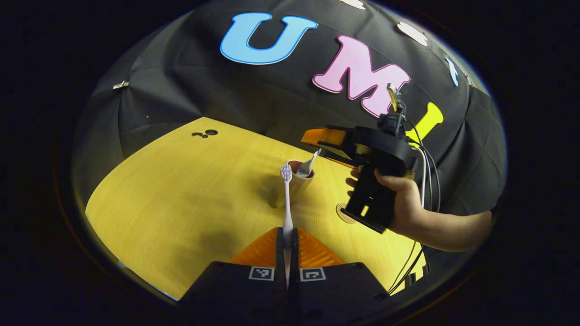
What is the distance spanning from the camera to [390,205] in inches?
6.37

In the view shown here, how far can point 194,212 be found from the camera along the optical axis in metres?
0.239

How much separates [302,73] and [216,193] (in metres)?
0.498

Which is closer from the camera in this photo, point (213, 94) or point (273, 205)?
point (273, 205)

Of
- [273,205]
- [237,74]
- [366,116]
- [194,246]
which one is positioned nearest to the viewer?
[194,246]

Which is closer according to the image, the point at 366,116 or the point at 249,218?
the point at 249,218

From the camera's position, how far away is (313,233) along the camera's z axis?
1.006 ft

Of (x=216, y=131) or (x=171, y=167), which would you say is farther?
(x=216, y=131)

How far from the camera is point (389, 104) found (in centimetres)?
42.8

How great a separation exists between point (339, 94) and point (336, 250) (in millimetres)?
555

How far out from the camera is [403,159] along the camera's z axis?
122 mm

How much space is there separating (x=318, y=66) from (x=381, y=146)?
43.8 centimetres

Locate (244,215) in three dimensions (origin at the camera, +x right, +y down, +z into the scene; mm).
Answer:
(-95, 120, 288)

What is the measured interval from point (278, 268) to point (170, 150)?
481 millimetres

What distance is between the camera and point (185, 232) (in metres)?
0.191

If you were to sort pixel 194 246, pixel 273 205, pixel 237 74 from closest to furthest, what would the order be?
pixel 194 246
pixel 273 205
pixel 237 74

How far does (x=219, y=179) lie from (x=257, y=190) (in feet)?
0.352

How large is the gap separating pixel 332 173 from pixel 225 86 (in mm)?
604

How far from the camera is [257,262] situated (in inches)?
3.08

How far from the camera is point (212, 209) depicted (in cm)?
26.5

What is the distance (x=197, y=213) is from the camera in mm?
239

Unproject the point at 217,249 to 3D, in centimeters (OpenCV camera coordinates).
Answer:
(-12.7, 16.7, 19.6)

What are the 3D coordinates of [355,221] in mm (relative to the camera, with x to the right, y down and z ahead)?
(203, 188, 382)
